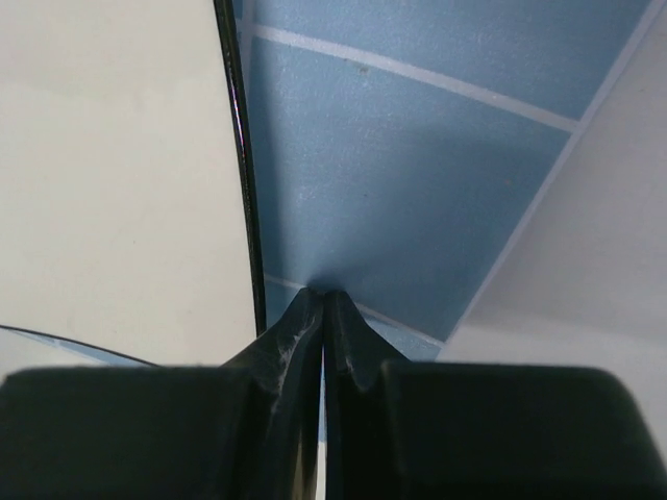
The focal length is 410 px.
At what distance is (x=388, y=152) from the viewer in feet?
0.34

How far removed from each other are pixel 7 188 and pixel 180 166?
77 mm

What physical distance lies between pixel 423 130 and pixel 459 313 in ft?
0.20

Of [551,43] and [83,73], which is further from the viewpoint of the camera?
[83,73]

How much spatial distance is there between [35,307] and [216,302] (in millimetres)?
104

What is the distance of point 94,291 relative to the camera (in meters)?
0.18

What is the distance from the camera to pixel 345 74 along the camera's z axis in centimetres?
9.5

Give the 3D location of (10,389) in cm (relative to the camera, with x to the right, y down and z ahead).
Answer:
(-2.6, 1.1, 3.2)

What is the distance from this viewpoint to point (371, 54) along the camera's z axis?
0.09m

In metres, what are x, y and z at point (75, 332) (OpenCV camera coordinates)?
(-0.129, 0.043, 0.202)

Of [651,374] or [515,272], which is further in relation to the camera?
[651,374]

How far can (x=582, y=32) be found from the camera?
0.09 meters

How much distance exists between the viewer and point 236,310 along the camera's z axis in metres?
0.16

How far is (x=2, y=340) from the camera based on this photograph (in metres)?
0.23

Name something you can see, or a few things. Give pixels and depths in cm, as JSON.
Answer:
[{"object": "plate", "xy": [115, 177], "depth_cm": 13.6}, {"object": "placemat", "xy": [396, 156], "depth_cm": 10.4}]

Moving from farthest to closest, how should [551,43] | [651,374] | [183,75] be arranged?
[651,374]
[183,75]
[551,43]

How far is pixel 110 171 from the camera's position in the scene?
0.14m

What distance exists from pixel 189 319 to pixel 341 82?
123 mm
